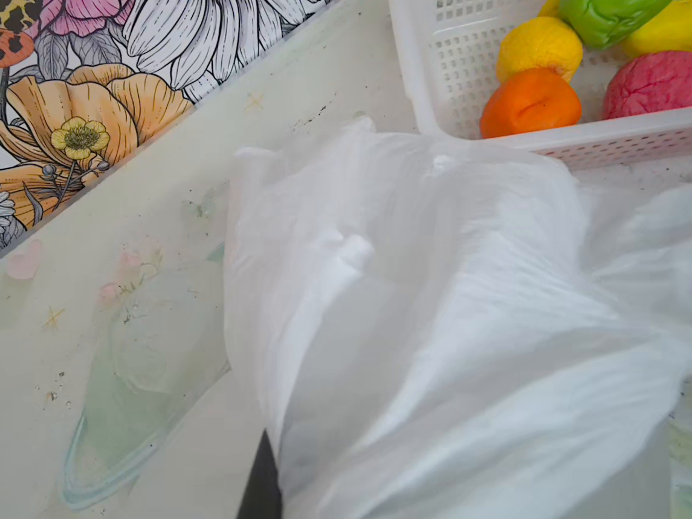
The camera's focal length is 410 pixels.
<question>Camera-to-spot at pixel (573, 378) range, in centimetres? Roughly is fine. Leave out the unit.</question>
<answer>8</answer>
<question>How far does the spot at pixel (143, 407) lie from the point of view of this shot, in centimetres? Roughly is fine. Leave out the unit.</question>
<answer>37</answer>
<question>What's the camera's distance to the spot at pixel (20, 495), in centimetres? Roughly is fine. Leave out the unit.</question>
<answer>36</answer>
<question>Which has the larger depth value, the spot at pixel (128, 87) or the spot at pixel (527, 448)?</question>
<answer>spot at pixel (128, 87)</answer>
